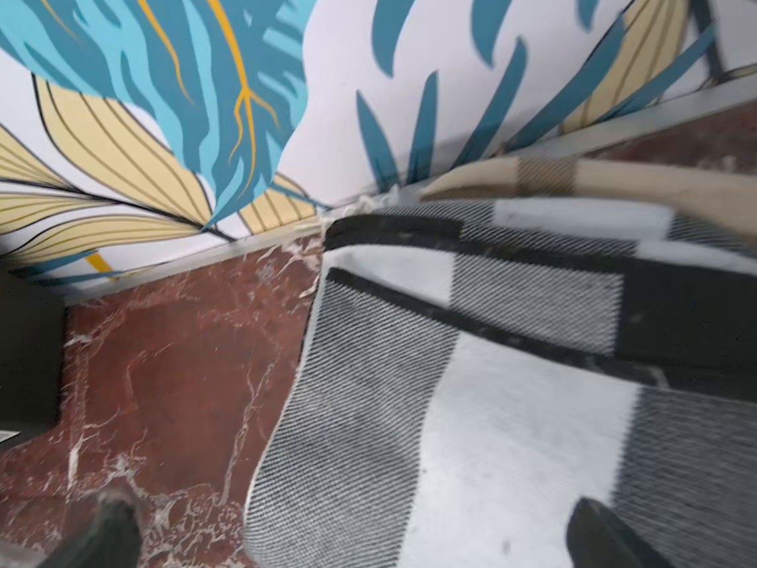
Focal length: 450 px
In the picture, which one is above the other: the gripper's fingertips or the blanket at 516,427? The blanket at 516,427.
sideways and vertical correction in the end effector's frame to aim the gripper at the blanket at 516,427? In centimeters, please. Right: 6.8cm and down: 5.0cm.
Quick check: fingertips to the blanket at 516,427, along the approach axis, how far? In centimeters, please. 7.6cm.
